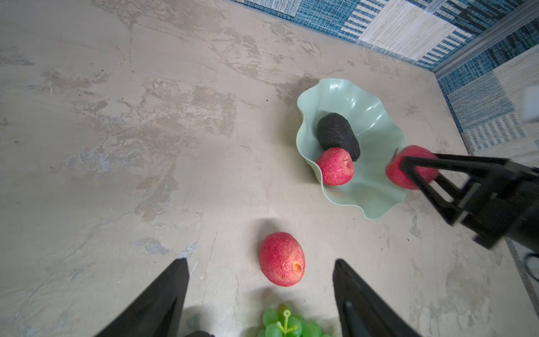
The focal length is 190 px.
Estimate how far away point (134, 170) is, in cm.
24.3
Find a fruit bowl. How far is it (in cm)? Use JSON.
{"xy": [369, 192], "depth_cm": 32.3}
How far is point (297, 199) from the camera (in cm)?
30.7
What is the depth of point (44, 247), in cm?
19.3
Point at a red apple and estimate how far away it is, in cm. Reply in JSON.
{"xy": [281, 257], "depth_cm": 21.8}
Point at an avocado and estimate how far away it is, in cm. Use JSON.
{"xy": [335, 135], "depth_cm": 31.4}
